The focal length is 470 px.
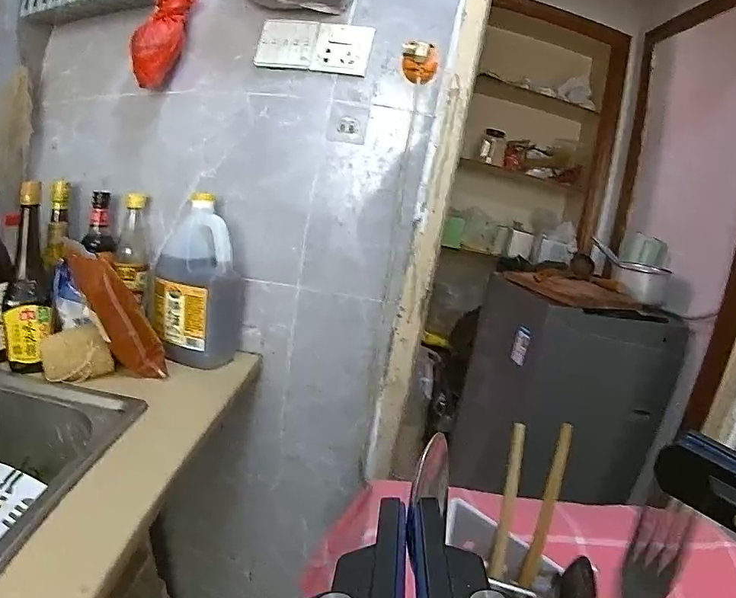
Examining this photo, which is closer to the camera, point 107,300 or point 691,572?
point 691,572

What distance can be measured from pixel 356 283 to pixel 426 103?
0.30 metres

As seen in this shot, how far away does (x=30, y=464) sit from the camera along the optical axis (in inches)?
19.11

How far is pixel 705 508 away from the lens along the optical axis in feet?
0.34

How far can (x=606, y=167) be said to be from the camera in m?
1.80

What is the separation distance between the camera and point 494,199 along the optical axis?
6.668 ft

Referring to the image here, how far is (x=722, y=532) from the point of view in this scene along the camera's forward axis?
0.38 m

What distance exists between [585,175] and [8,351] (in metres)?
2.10

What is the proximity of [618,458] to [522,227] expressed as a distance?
3.755 ft

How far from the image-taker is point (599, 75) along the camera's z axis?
5.934 feet

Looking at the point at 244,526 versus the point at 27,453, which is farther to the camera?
the point at 244,526

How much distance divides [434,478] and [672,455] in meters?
0.08

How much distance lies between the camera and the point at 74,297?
0.59m

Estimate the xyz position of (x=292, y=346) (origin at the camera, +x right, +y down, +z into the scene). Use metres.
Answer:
(-0.121, 0.074, 0.752)

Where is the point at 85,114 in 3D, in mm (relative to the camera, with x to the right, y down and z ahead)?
(-501, -354, 685)

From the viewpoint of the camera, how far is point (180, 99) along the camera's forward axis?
67.8 centimetres

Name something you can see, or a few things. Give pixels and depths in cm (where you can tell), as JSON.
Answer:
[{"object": "fork", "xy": [651, 566]}, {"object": "dark spoon", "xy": [576, 596], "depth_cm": 15.6}, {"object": "beige counter", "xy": [56, 570], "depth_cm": 25.2}, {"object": "grey appliance", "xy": [574, 387], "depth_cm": 113.1}, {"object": "basket", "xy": [468, 529], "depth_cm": 17.9}, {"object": "steel spoon", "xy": [431, 480], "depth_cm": 12.3}]

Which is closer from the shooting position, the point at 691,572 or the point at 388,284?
the point at 691,572
